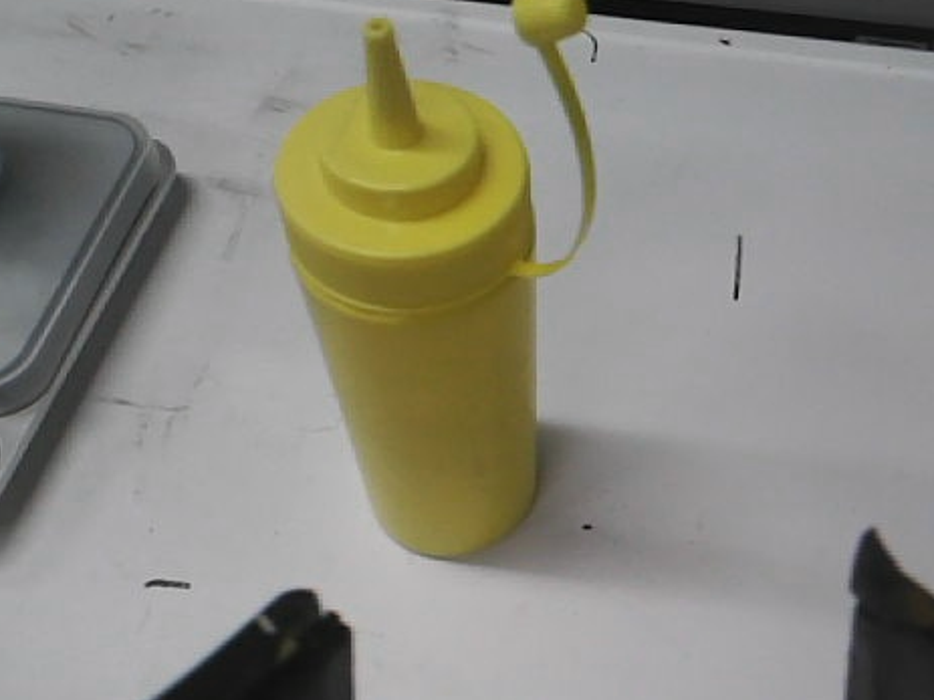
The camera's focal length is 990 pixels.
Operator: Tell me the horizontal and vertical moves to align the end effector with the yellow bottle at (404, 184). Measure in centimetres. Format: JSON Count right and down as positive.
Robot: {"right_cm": -4.2, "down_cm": -3.4}
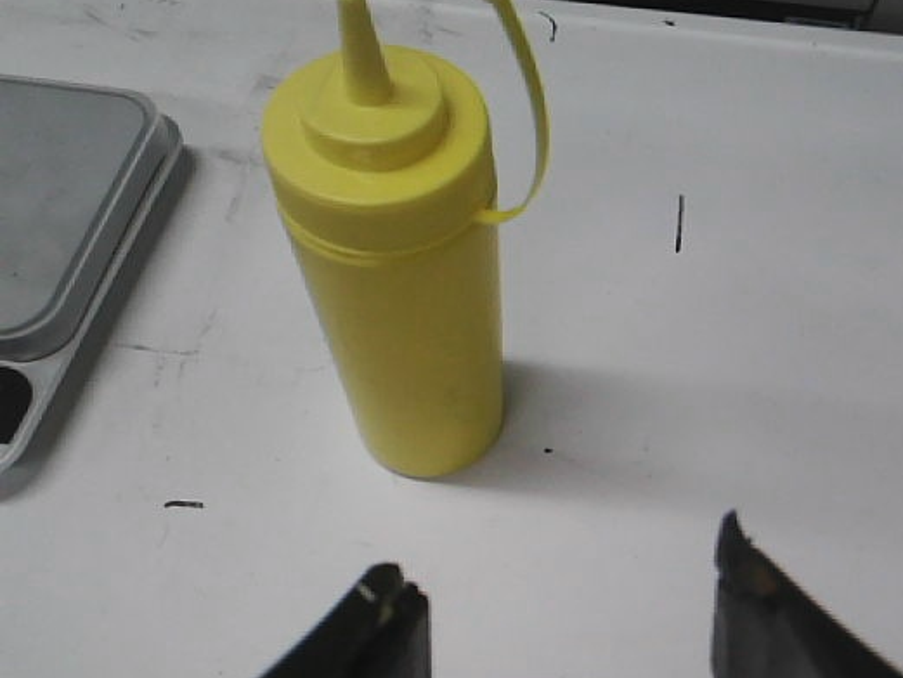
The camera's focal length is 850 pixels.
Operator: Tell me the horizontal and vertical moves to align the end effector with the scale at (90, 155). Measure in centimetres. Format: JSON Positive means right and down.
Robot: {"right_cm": -21.3, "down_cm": -3.2}
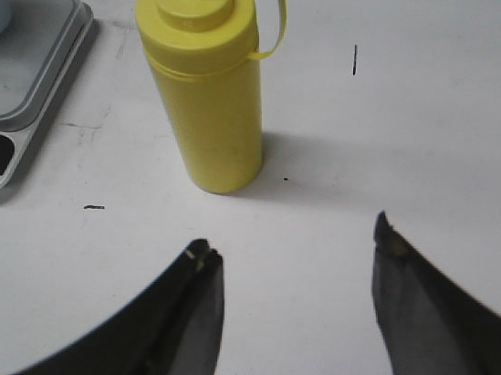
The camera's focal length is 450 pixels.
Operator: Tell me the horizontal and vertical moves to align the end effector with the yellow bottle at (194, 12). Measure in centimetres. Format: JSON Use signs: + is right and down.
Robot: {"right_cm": -4.8, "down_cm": -5.5}
